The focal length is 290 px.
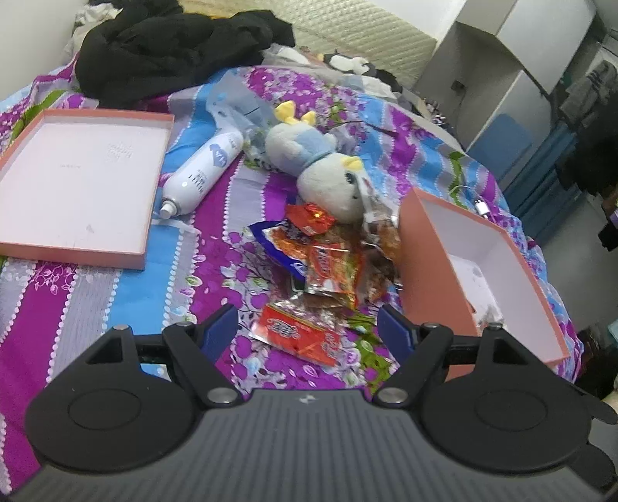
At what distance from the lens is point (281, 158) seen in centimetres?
48.8

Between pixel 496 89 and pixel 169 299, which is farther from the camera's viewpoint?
pixel 496 89

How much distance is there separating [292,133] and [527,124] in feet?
7.378

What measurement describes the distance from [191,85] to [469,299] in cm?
76.5

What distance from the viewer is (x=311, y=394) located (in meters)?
0.060

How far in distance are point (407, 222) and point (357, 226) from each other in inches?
3.47

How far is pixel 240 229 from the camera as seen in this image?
1.357 feet

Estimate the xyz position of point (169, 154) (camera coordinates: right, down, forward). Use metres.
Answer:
(-0.252, -0.159, 0.465)

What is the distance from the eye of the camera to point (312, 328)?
347 mm

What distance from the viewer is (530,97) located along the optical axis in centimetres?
146.1

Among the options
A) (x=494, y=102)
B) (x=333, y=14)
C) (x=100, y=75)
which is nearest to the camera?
(x=100, y=75)

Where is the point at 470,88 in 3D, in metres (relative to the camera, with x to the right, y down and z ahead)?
(1.288, -1.221, 1.789)

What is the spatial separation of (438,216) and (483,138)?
1693mm

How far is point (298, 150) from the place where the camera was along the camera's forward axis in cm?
46.7

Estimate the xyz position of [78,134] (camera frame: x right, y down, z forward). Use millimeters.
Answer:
(-444, -208, 396)

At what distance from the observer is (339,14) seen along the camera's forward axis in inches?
56.43

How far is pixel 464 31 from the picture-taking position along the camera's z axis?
4.889 feet

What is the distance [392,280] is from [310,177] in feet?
0.683

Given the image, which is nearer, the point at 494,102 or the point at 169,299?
the point at 169,299

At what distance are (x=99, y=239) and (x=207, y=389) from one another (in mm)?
346

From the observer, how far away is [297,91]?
2.018 ft

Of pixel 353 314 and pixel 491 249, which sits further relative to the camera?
pixel 491 249

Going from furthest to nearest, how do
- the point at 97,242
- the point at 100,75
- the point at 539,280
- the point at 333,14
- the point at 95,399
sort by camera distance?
the point at 333,14 > the point at 539,280 > the point at 100,75 > the point at 97,242 > the point at 95,399
